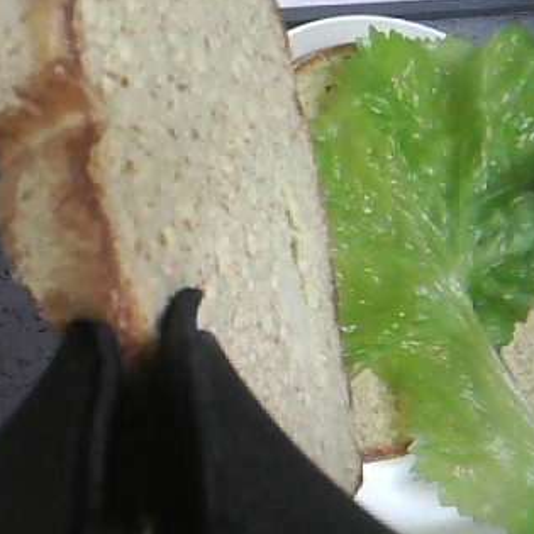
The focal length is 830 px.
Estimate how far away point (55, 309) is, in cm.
11.7
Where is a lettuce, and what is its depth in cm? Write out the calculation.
Location: (461, 151)
Edge pixels: (469, 45), (471, 514)
Apparent size = √((471 − 469)² + (514 − 45)²) = 469 px
Actual size ≈ 15.1 cm
Distance from the camera = focal length × actual size ÷ apparent size = 830 × 15.1 ÷ 469 = 26.7 cm
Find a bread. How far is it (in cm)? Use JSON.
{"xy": [144, 122], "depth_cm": 12.5}
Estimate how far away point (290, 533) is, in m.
0.068
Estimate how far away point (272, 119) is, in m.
0.159
